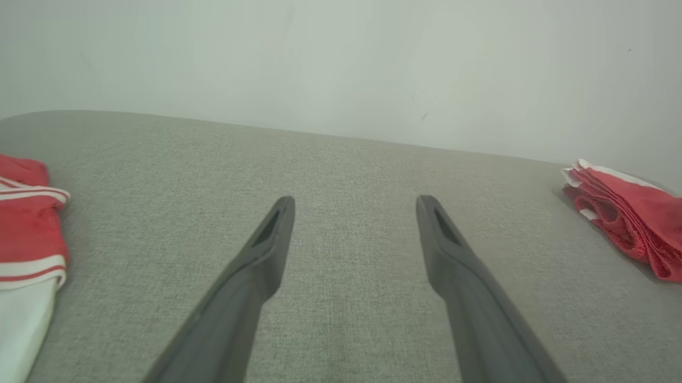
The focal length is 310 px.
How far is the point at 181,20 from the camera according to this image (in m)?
0.48

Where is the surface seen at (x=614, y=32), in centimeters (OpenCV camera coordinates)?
(51.5, -30.2, 53.4)

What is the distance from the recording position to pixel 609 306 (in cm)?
22.1

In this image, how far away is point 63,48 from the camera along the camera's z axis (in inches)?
19.01

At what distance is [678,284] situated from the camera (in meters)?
0.26

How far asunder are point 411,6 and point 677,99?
0.65 metres

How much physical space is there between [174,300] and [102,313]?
1.44 inches

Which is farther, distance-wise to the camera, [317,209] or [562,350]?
[317,209]

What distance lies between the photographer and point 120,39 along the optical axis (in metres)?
0.48

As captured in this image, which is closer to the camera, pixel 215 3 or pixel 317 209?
pixel 317 209

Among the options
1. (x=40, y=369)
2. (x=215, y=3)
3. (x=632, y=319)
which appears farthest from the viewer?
(x=215, y=3)

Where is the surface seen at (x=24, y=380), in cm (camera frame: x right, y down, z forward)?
(-14.7, 8.8, 13.3)

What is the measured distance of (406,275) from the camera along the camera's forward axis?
0.22 metres

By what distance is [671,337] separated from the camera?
206 millimetres

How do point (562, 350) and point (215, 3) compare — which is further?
point (215, 3)

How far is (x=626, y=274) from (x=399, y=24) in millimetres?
464

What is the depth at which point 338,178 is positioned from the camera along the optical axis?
31.1 cm

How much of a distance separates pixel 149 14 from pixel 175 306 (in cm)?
49.4

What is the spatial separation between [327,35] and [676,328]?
1.808 feet

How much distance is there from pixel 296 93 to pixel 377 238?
392 mm

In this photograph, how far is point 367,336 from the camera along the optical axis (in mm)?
176

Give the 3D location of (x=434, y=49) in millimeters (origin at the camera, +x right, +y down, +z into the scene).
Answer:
(165, -251, 532)

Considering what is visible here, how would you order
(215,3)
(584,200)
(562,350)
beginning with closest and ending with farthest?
(562,350), (584,200), (215,3)
